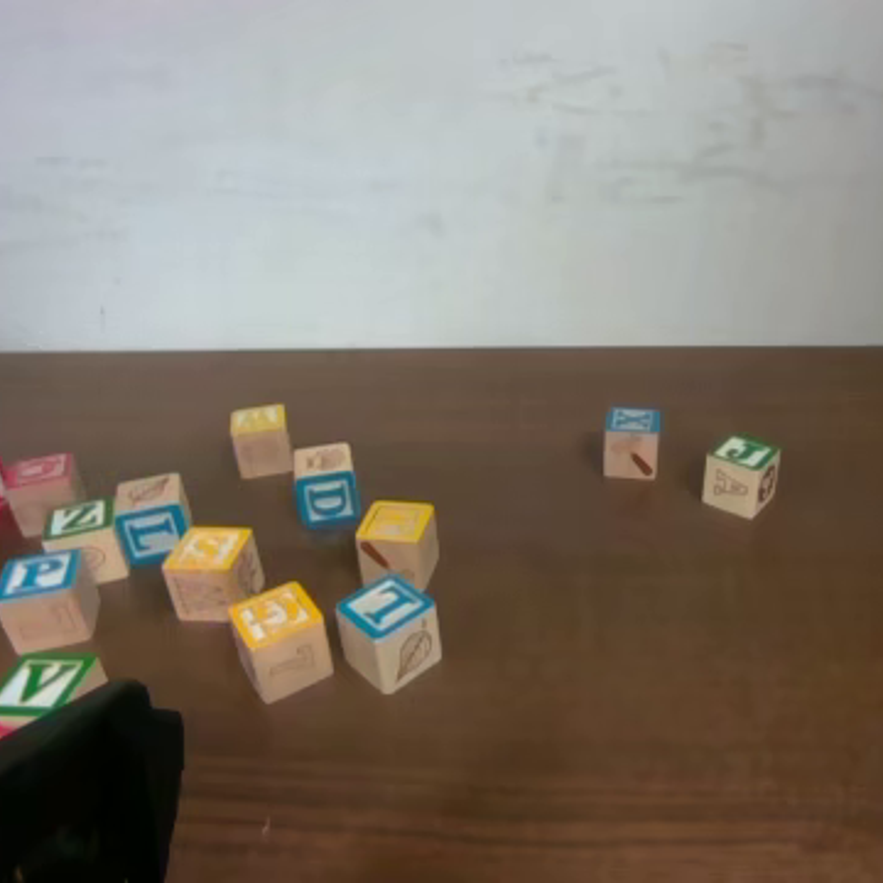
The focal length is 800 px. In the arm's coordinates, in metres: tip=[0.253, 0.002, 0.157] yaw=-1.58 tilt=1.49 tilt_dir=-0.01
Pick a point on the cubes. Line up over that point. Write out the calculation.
Cubes: at (391, 638)
Going straight down, the gripper lands: below the picture
Error right in the picture ≈ -0.065 m
Error up in the picture ≈ 0.168 m
Picture right, in the arm's axes = (cos(yaw), sin(yaw)) = (cos(-1.58), sin(-1.58)) = (-0.009, -1.000)
Picture up, in the arm's axes = (-sin(yaw), cos(yaw)) = (1.000, -0.009)
Move = error right × picture right + error up × picture up = -0.065 × (-0.009, -1.000) + 0.168 × (1.000, -0.009) = (0.169, 0.063) m
New position = tip + move = (0.253, 0.002) + (0.169, 0.063) = (0.422, 0.065) m
Length of the move = √(0.169² + 0.063²) = 0.180 m
Lined up before moving (within 0.02 m)? 0.180 ≥ 0.02, so no
